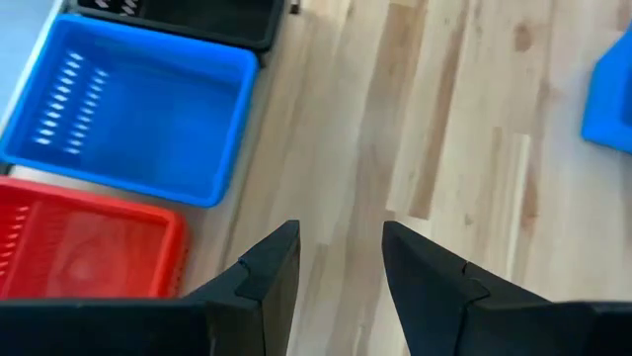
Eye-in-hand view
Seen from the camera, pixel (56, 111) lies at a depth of 250 millimeters.
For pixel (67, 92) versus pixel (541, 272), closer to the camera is pixel (67, 92).
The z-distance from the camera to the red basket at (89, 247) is 280 millimeters.
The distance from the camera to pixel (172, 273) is 219 millimeters.
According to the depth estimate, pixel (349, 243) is 317 millimeters from the camera.
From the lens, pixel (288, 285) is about 81 millimeters away.
